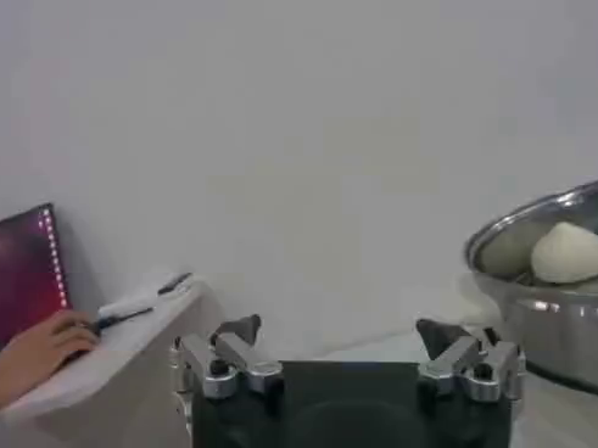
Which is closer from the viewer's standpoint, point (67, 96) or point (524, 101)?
point (524, 101)

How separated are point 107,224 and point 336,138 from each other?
1.606ft

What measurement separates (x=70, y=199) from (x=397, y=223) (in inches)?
25.55

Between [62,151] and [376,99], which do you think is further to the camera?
[62,151]

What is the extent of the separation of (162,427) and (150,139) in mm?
617

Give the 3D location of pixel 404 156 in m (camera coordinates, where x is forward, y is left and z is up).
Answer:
(0.673, -0.181, 0.115)

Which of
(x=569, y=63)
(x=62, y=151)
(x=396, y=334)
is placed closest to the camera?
(x=569, y=63)

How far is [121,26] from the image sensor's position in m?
0.737

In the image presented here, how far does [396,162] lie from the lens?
678 millimetres

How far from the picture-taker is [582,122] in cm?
60.2

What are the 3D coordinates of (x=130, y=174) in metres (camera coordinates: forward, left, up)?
(0.792, 0.323, 0.095)

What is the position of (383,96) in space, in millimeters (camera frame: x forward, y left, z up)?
(661, -141, 212)

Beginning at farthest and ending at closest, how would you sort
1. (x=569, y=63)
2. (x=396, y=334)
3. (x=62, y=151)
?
(x=62, y=151), (x=396, y=334), (x=569, y=63)

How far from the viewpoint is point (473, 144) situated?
645 millimetres

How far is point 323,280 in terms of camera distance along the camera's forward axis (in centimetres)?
74.9

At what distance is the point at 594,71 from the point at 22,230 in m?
1.064

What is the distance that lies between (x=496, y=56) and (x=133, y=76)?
0.629 m

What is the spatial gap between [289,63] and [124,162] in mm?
369

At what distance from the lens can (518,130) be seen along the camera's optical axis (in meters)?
0.626

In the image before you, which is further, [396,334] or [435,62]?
[396,334]

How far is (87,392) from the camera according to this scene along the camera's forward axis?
1.538ft

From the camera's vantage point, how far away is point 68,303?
0.800 meters

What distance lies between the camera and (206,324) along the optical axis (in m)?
0.817
